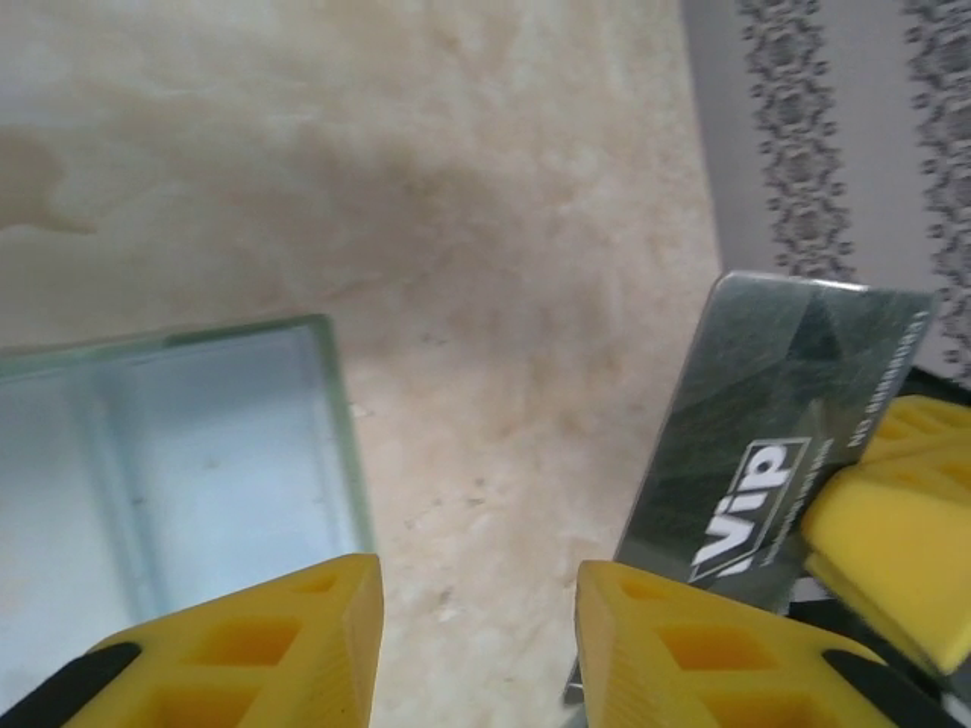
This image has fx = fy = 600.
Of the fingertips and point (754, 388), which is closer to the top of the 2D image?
Point (754, 388).
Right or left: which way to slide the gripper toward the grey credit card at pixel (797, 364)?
Right.
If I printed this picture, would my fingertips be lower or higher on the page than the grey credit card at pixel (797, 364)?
Lower.
